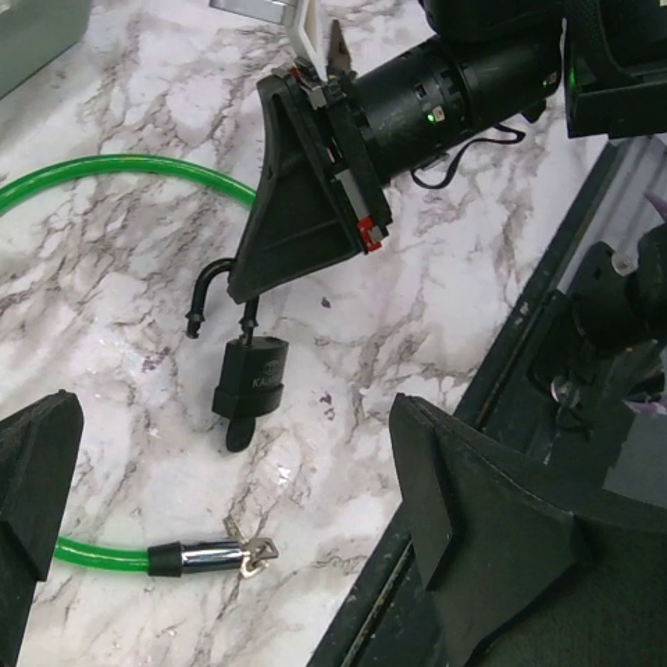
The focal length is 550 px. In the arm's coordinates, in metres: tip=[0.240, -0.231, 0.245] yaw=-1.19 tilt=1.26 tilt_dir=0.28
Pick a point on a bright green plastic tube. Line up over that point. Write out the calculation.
Bright green plastic tube: at (75, 552)
Going straight down, the gripper lands at: (142, 490)
Gap right in the picture ≈ -0.037 m
Gap up in the picture ≈ -0.037 m
Picture right, in the arm's axes = (cos(yaw), sin(yaw)) = (cos(-1.19), sin(-1.19)) = (0.372, -0.928)
Picture up, in the arm's axes = (-sin(yaw), cos(yaw)) = (0.928, 0.372)
Move = gap right · picture right + gap up · picture up = -0.037 · (0.372, -0.928) + (-0.037) · (0.928, 0.372) = (-0.048, 0.021) m
Goal = tip + move = (0.240, -0.231) + (-0.048, 0.021) = (0.192, -0.210) m
Length of the move = √((-0.048)² + 0.021²) = 0.052 m
Lined up before the move (within 0.02 m)? 0.052 ≥ 0.02, so no
